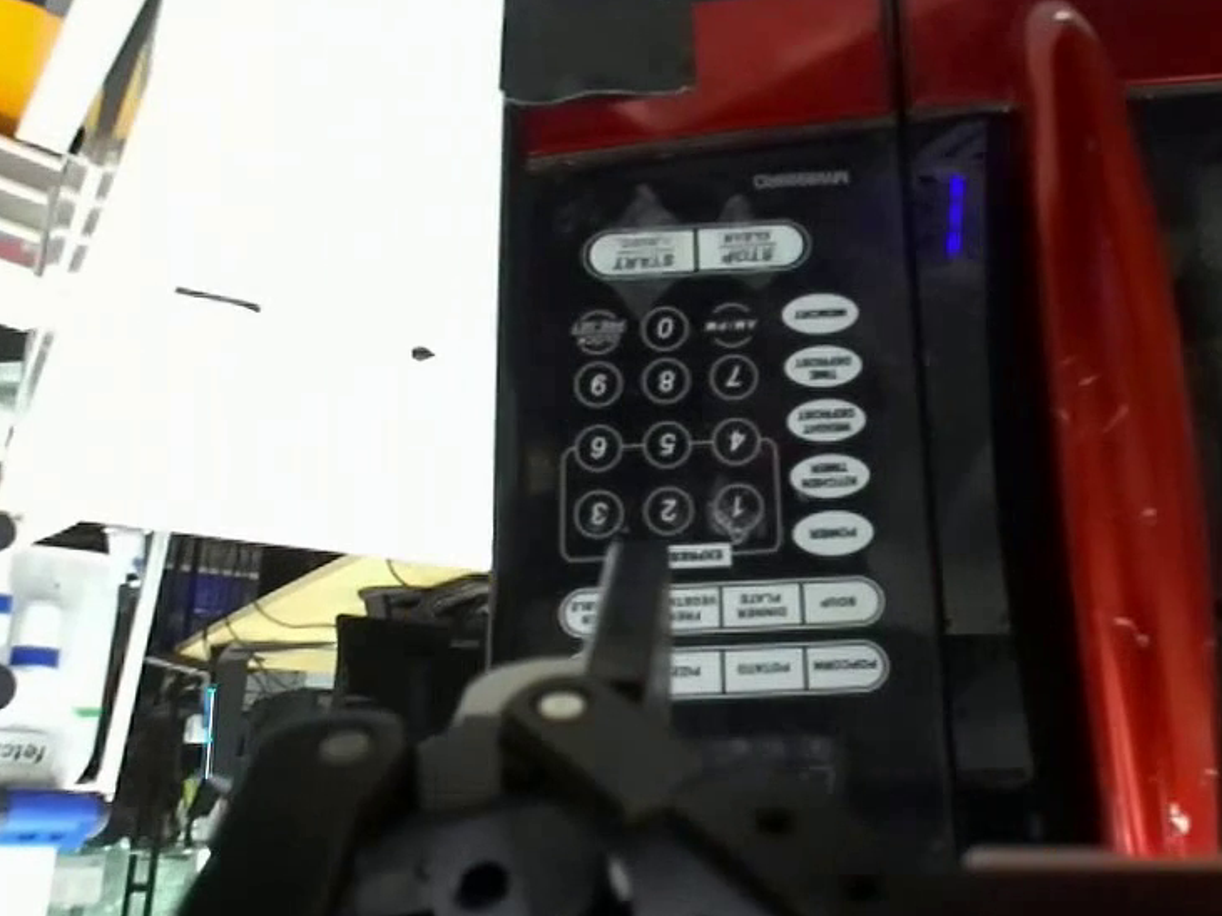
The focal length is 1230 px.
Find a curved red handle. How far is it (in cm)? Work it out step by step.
Location: (1112, 343)
Edges: (1053, 436), (1191, 421)
Apparent size = sqrt((1191 - 1053)**2 + (436 - 421)**2) = 139 px
Actual size ~ 2.7 cm
Distance = focal length * actual size / apparent size = 1230 * 2.7 / 139 = 23.9 cm
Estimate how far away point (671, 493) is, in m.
0.280
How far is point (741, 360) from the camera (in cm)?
28.7
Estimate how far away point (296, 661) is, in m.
3.669
